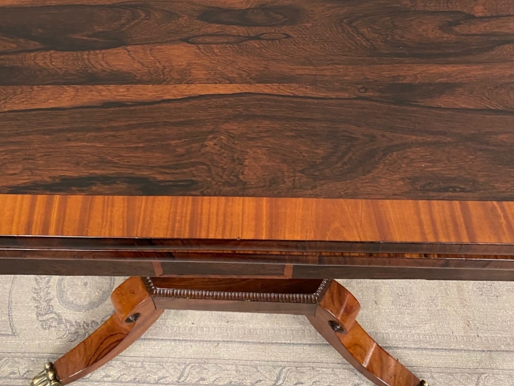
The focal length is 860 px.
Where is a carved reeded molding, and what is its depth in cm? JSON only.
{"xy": [237, 294], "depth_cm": 141.5}
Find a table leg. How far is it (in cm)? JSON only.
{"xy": [100, 341], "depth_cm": 151.2}
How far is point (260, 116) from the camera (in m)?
1.155
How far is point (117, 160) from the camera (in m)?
1.126
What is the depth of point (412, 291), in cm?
164.4
